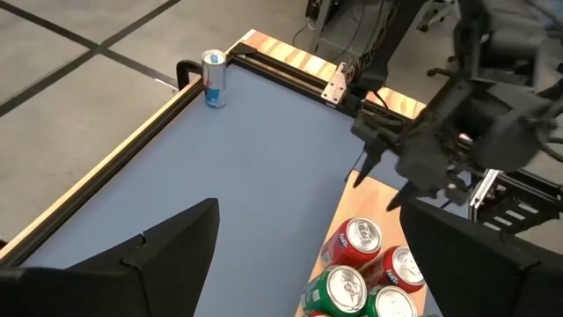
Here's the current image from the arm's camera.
[request] What's the physical length of the slim blue can seen at [214, 58]?
[reply] 13.9 cm
[request] Determine the physical width of the slim blue can seen at [214, 58].
[reply] 5.3 cm
[request] Roughly how far is the slim blue can seen at [214, 58] from the green can seen at [390, 303] in the actual scene?
[reply] 57.7 cm
[request] Given the slim blue can seen at [214, 58] and the red can seen at [350, 249], return the one closer to the camera.
[reply] The red can
